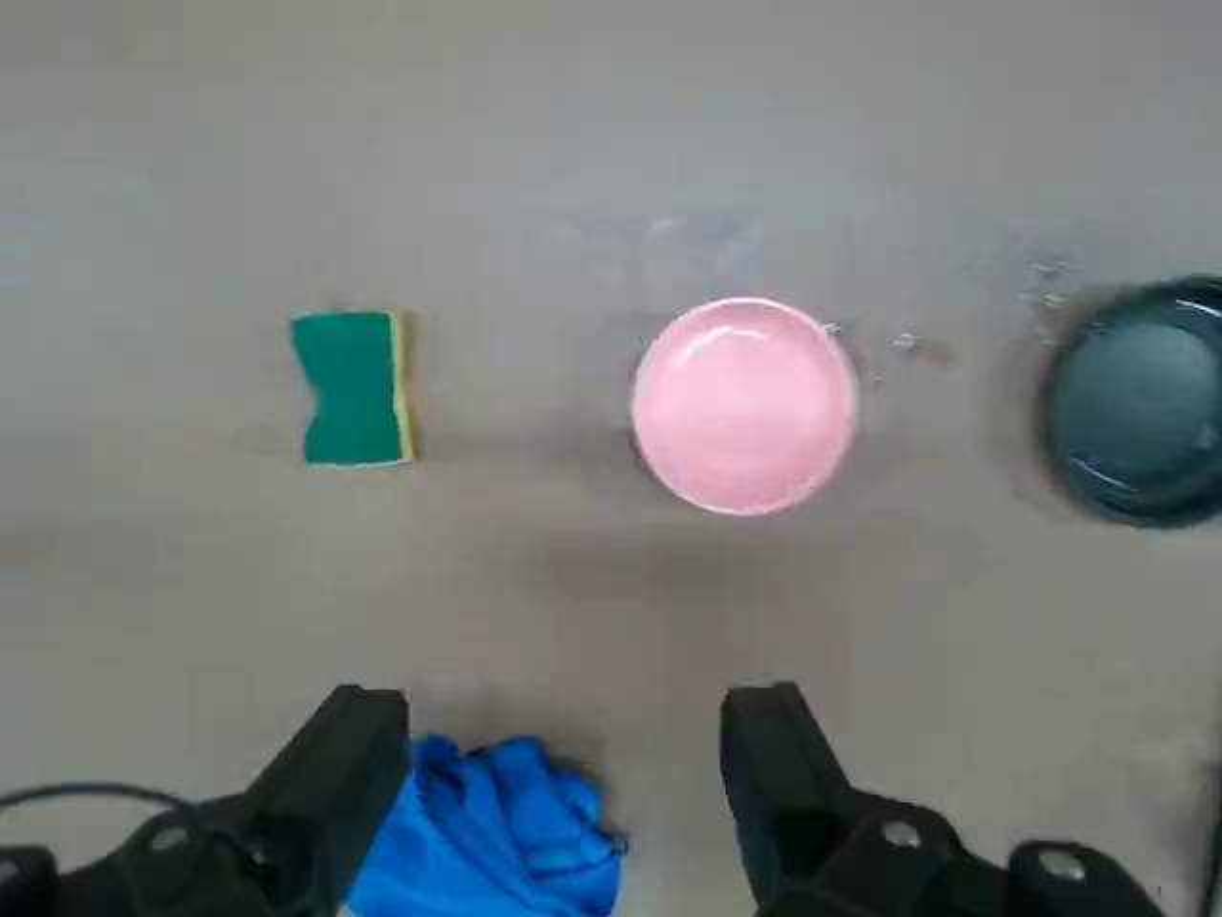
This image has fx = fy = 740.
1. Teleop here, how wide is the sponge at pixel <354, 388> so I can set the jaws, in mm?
63
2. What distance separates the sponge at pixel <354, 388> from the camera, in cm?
49.2
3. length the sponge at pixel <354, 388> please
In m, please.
0.101
